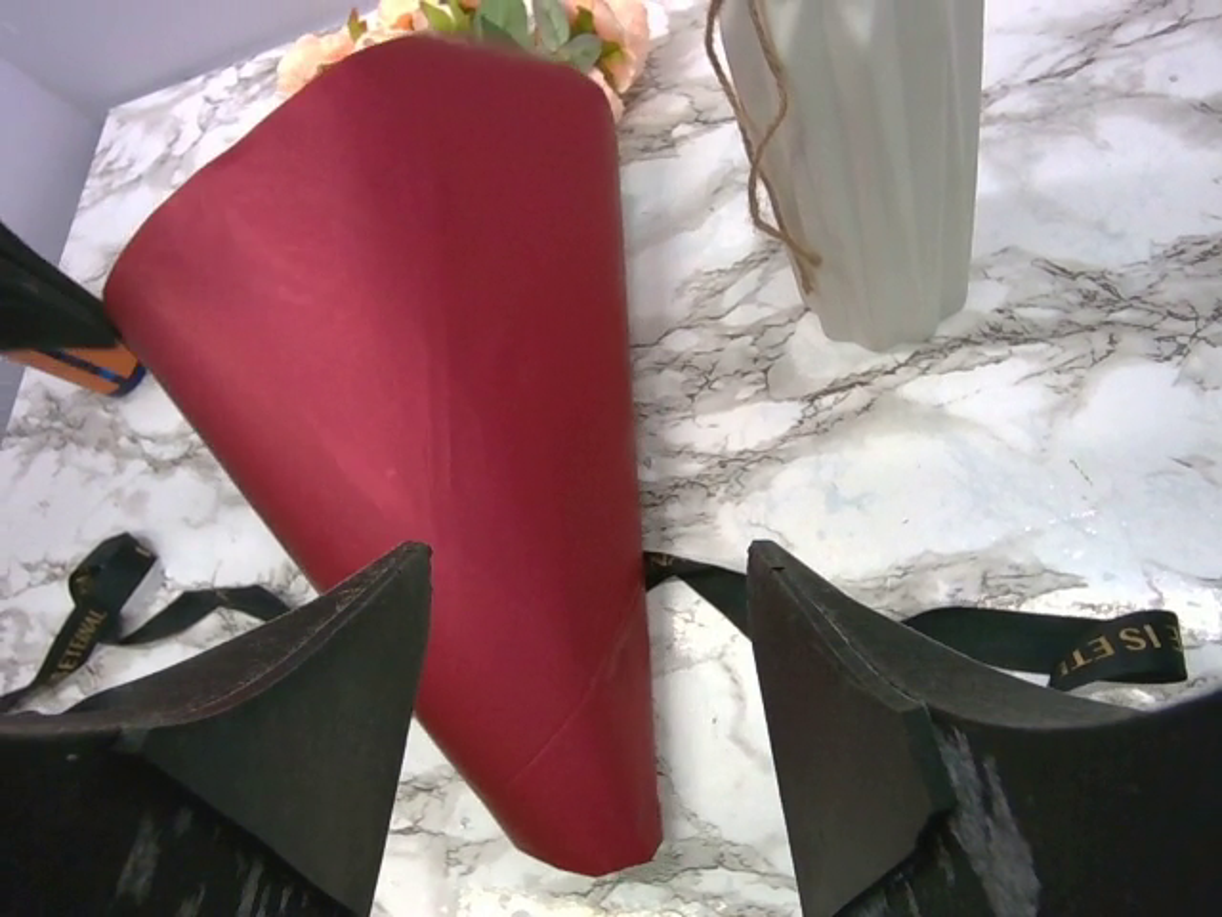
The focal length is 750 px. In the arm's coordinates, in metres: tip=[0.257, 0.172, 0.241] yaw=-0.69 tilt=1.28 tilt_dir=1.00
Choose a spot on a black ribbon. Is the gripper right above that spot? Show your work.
Black ribbon: pixel (1135, 648)
Spot straight below the gripper: (799, 676)
Error right in the picture ≈ 0.128 m
Error up in the picture ≈ -0.002 m
Picture right, in the arm's axes = (cos(yaw), sin(yaw)) = (cos(-0.69), sin(-0.69)) = (0.771, -0.637)
Picture up, in the arm's axes = (-sin(yaw), cos(yaw)) = (0.637, 0.771)
Move = error right × picture right + error up × picture up = 0.128 × (0.771, -0.637) + (-0.002) × (0.637, 0.771) = (0.097, -0.083) m
Target = tip + move = (0.257, 0.172) + (0.097, -0.083) = (0.354, 0.089) m
Distance to move = √(0.097² + (-0.083)²) = 0.128 m
Lined up (within 0.02 m)? 0.128 ≥ 0.02, so no
